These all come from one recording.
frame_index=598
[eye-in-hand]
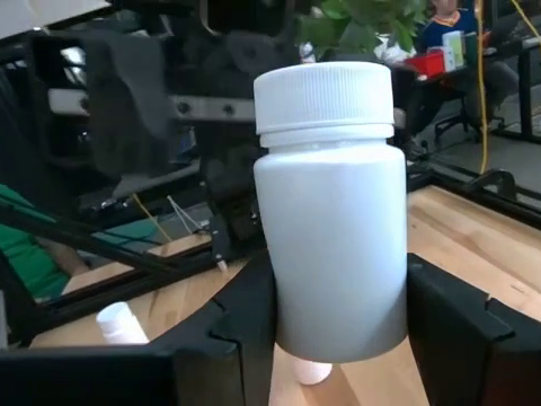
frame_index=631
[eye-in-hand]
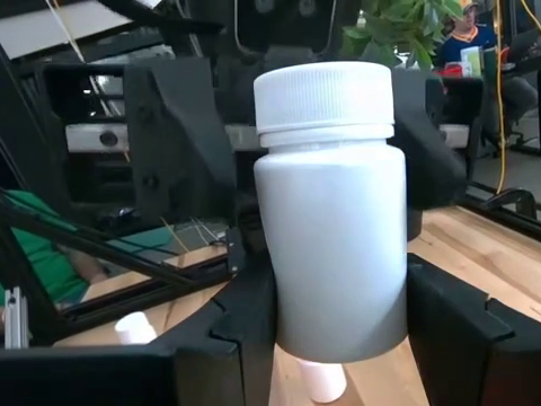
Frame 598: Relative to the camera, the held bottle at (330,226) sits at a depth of 8 centimeters.
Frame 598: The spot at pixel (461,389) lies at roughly 6 centimeters from the camera.
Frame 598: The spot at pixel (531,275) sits 38 centimeters from the camera.
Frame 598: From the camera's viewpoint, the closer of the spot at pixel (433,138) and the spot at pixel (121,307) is the spot at pixel (121,307).
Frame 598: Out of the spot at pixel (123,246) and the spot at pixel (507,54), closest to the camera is the spot at pixel (123,246).
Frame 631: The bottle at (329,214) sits 8 centimeters from the camera.
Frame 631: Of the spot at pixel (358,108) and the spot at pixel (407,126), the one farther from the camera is the spot at pixel (407,126).
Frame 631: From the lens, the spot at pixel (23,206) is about 58 centimeters away.
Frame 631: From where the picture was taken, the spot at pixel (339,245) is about 8 centimeters away.
